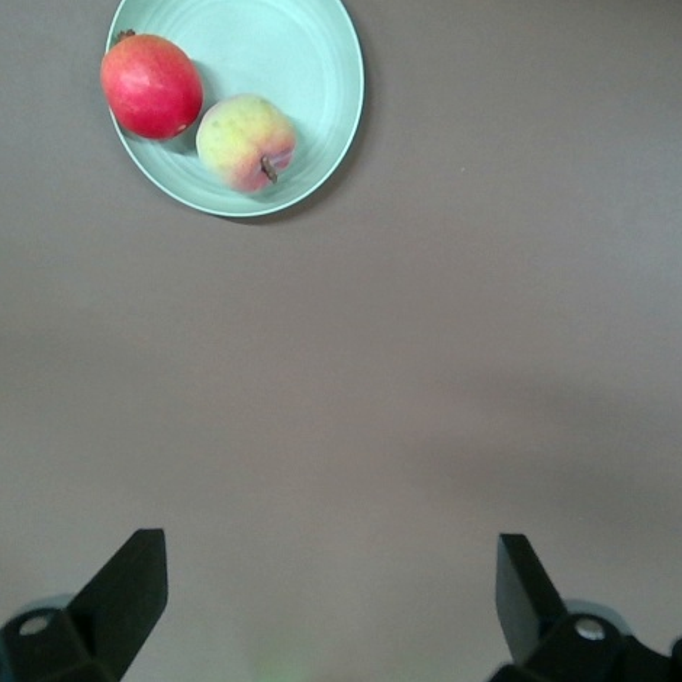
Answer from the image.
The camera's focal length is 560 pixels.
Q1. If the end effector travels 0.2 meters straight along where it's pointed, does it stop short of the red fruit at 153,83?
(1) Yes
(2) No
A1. 1

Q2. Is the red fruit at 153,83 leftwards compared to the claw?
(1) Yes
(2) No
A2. 1

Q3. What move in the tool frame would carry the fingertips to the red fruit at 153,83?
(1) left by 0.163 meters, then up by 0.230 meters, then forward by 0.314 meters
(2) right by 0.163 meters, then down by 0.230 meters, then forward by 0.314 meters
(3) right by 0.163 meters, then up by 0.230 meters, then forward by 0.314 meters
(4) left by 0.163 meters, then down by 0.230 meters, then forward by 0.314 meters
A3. 1

